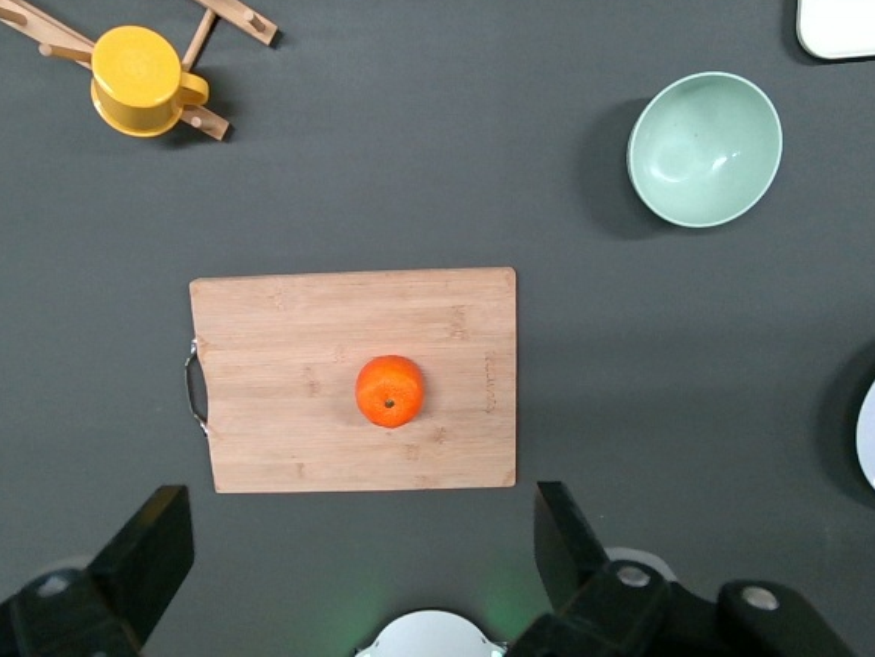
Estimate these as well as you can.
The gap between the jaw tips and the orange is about 39.3cm.
